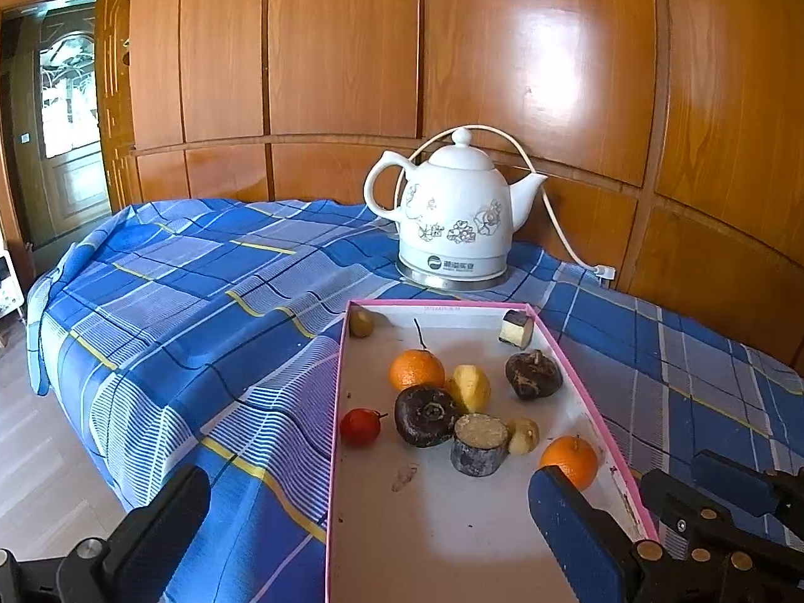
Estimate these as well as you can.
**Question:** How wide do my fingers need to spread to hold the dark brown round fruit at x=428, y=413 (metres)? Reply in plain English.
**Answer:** A gripper closing on the dark brown round fruit at x=428, y=413 needs an opening of about 0.043 m.

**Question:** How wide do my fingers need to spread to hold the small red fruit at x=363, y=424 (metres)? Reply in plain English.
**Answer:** A gripper closing on the small red fruit at x=363, y=424 needs an opening of about 0.027 m.

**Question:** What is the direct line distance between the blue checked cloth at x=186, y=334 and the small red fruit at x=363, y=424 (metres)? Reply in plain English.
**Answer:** The distance from the blue checked cloth at x=186, y=334 to the small red fruit at x=363, y=424 is 0.224 m.

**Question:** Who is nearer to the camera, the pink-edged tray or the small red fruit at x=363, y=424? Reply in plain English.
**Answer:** Looking at the pink-edged tray and the small red fruit at x=363, y=424, the camera sits closer to the pink-edged tray.

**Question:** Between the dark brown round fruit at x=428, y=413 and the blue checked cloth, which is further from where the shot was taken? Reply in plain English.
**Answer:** When the blue checked cloth and the dark brown round fruit at x=428, y=413 are compared by camera distance, the farther is the blue checked cloth.

